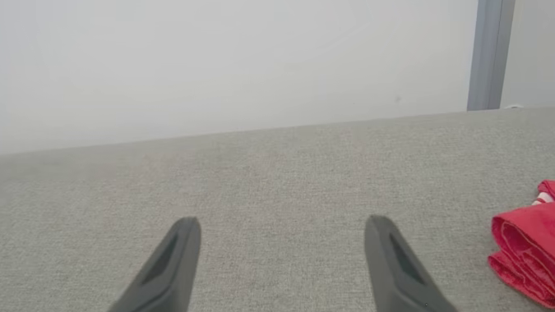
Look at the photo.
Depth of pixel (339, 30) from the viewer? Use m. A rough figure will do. 0.59 meters
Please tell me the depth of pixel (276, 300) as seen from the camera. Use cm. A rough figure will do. 24 centimeters
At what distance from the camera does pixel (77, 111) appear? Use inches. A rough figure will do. 26 inches
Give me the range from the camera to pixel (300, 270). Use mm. 261 millimeters
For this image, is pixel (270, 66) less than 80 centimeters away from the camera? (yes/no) yes
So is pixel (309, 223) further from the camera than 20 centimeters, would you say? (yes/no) yes
